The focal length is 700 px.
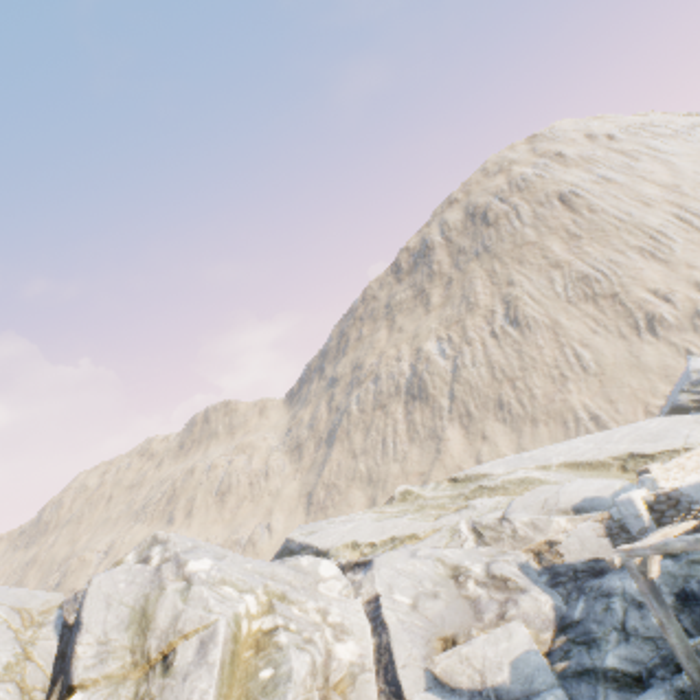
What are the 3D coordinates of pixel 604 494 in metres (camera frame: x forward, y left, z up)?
(25.05, -8.64, -5.05)

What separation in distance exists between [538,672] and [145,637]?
8658mm

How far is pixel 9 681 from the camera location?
15.4 meters

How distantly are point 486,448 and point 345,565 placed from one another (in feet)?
168

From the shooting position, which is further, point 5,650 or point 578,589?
point 578,589

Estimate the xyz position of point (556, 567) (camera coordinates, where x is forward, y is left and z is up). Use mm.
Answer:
(19855, -5575, -6020)

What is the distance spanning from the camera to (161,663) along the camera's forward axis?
14467 millimetres

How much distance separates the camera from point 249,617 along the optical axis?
52.1ft

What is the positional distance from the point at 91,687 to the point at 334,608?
5647 mm

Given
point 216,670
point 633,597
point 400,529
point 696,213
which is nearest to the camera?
point 216,670

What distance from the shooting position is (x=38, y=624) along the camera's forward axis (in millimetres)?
17576

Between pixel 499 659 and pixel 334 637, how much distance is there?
3.67 m

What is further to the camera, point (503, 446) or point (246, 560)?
point (503, 446)

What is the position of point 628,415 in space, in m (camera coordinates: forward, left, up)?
(61.25, -23.05, -5.66)

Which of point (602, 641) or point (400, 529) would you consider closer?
point (602, 641)

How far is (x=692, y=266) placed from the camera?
72539 millimetres

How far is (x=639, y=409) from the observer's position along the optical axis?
60854 mm

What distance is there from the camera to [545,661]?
15.8m

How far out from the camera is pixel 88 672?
48.4 feet

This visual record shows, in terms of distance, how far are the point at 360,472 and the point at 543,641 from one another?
207 feet

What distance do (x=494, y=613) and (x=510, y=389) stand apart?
185 ft

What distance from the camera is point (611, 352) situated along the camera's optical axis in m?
69.0

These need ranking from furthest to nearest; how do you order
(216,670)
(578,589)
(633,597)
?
(578,589) → (633,597) → (216,670)
